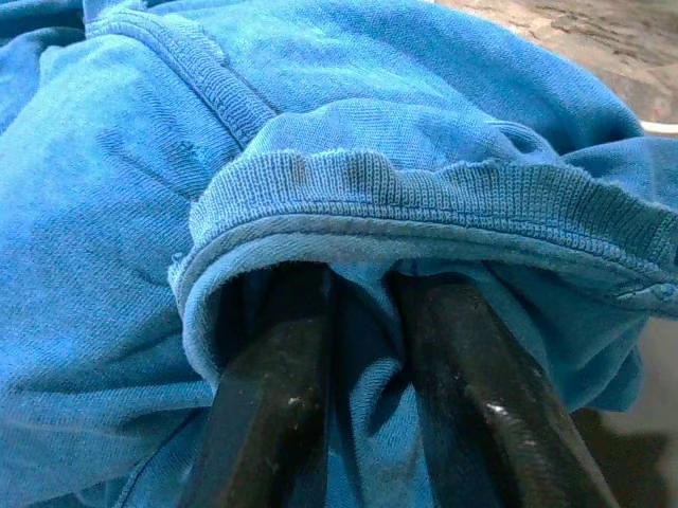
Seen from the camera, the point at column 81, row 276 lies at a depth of 3.1 in.
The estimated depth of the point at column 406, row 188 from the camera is 2.7 in.
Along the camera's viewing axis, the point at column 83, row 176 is 3.4 in out.
